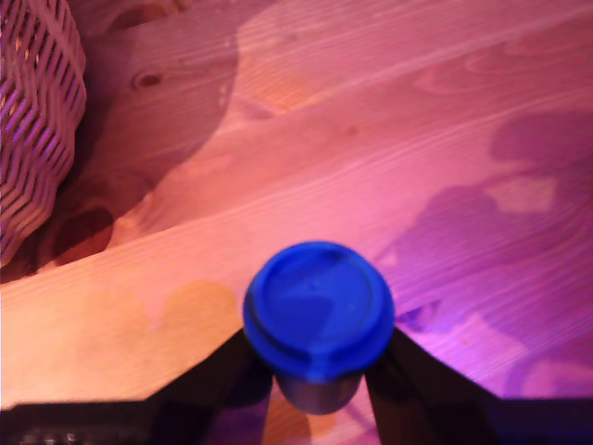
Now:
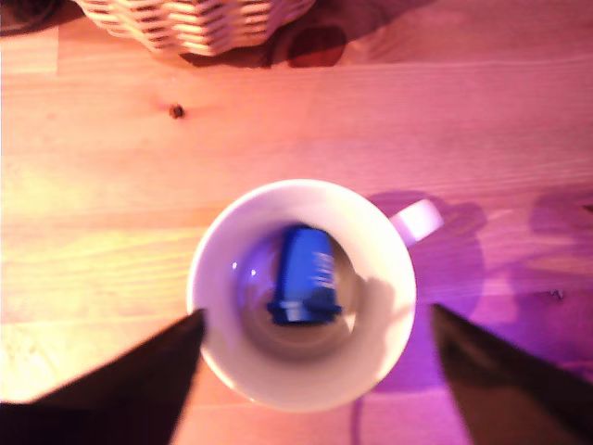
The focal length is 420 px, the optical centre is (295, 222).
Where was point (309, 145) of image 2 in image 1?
[94, 347]
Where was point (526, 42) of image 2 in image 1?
[295, 167]
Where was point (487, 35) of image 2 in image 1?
[256, 171]
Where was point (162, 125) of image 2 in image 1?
out of view
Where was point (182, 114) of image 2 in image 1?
out of view
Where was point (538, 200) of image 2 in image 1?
hidden
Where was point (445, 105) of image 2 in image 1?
[230, 256]
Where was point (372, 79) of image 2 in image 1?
[150, 251]
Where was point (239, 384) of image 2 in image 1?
out of view
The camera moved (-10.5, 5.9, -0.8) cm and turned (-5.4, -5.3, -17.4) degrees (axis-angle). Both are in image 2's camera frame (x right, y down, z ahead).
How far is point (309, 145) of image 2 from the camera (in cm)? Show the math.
In image 1: (94, 347)
Lens distortion: small
With the camera's turn undone = (94, 347) rotated by (5.4, 5.3, 17.4) degrees = (122, 246)
Disparity in x = 122 - 309 = -187 px
Pixels from centre = 122 - 295 = -173 px
Depth = (focal length · move right - pixels from centre · move ahead) / disparity = (420 · (-10.5) - (-173) · (-0.8)) / (-187) = (-4410 - 138.4) / (-187) = -4548.4 / (-187) = 24.3 cm
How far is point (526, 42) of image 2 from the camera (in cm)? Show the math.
In image 1: (295, 167)
Lens distortion: small
With the camera's turn undone = (295, 167) rotated by (5.4, 5.3, 17.4) degrees = (357, 135)
Disparity in x = 357 - 526 = -169 px
Pixels from centre = 357 - 295 = 62 px
Depth = (focal length · move right - pixels from centre · move ahead) / disparity = (420 · (-10.5) - 62 · (-0.8)) / (-169) = (-4410 - (-49.6)) / (-169) = -4360.4 / (-169) = 25.8 cm
